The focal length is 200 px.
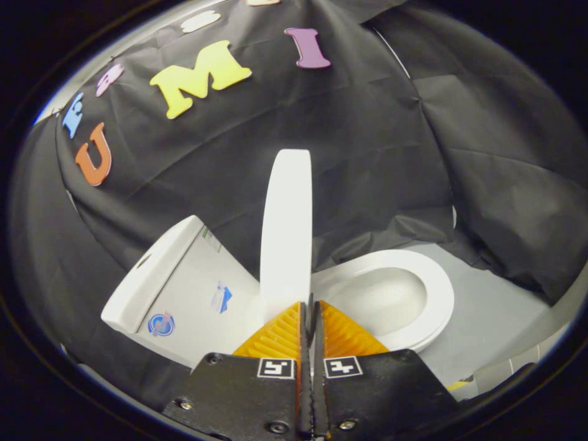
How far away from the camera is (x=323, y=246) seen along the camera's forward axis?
114.0cm

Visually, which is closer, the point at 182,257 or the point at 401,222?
the point at 182,257

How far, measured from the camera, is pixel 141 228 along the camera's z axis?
826 millimetres

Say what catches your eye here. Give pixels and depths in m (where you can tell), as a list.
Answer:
- black cloth wall [378, 153]: 0.873 m
- toilet lid [286, 227]
- tank [179, 290]: 0.293 m
- uncovered seat [403, 296]: 0.443 m

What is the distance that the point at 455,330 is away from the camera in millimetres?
414

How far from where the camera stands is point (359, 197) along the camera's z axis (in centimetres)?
101.0

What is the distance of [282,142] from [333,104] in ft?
1.01

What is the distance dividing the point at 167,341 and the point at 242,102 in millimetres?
876

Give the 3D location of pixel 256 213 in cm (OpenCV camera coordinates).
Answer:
(-18.4, -3.8, 95.8)

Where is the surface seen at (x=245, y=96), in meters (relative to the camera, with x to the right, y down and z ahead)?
(-0.207, -0.569, 0.637)

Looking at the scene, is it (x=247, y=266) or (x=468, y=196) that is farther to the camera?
(x=247, y=266)

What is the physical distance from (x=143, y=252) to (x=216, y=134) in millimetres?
836

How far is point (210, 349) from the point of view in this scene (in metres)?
0.26

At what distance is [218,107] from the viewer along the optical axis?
0.64 metres

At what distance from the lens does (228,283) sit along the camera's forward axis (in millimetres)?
442

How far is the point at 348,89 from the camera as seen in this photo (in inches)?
26.66

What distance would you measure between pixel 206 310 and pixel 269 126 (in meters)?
0.77
